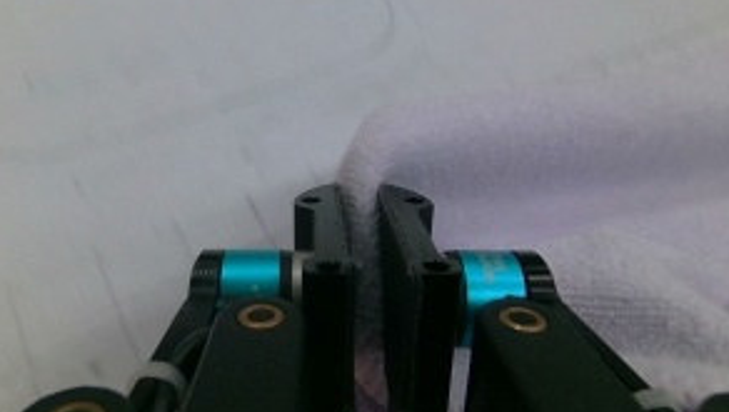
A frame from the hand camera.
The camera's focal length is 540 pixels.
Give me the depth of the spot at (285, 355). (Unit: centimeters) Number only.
6.2
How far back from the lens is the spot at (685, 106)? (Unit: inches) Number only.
6.6
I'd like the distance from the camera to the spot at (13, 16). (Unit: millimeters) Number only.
154
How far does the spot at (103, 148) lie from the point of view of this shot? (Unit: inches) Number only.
5.4
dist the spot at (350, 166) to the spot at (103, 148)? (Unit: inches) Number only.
2.7
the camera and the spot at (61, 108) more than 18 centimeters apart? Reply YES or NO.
NO
